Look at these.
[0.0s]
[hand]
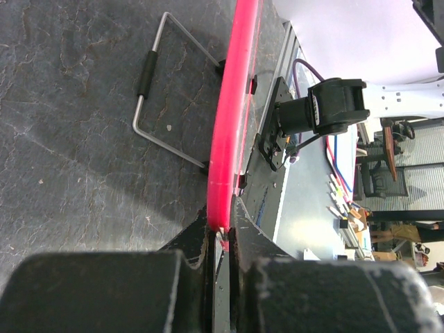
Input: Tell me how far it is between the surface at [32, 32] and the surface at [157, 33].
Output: about 13 centimeters
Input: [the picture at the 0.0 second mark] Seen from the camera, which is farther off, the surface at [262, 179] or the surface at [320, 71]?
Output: the surface at [320, 71]
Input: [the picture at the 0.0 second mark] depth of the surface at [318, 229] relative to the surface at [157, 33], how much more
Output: about 36 centimeters
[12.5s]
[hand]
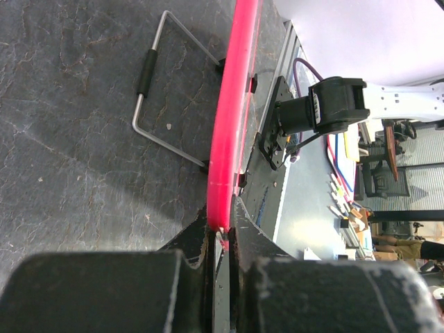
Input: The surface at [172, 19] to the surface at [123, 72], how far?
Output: about 11 centimeters
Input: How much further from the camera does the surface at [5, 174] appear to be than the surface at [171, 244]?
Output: about 9 centimeters
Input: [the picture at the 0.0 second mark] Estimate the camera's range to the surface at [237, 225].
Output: about 10 centimeters
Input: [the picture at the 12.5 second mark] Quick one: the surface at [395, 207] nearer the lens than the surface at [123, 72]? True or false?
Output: false
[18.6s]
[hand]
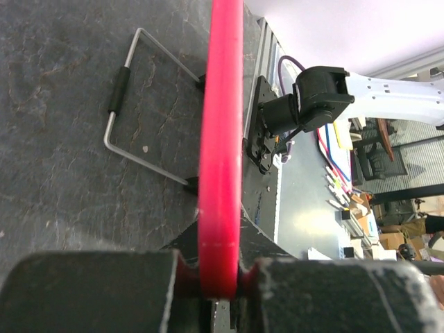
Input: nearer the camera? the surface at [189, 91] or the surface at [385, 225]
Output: the surface at [189, 91]
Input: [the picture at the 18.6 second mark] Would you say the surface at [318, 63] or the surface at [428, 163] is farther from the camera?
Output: the surface at [428, 163]
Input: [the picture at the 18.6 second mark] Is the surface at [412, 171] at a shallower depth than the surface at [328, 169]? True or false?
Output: false
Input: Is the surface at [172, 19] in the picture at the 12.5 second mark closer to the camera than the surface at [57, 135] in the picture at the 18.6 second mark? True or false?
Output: false
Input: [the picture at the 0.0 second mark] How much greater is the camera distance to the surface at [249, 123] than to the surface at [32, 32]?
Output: about 25 centimeters
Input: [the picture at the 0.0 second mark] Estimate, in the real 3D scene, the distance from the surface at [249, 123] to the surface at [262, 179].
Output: about 9 centimeters
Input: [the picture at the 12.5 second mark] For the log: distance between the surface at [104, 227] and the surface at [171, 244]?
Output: about 16 centimeters
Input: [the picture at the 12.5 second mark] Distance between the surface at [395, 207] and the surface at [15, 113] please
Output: about 469 centimeters
